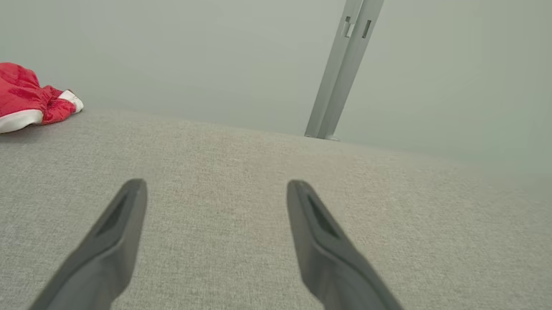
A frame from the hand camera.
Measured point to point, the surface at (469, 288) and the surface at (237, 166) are 0.215 m apart.
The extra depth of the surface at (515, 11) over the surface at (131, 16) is 0.112 m.
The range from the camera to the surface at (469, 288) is 0.286 m.
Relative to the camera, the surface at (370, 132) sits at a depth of 0.839 m.
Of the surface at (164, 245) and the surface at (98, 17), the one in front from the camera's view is the surface at (164, 245).
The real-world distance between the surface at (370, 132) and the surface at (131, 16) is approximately 0.562 m.
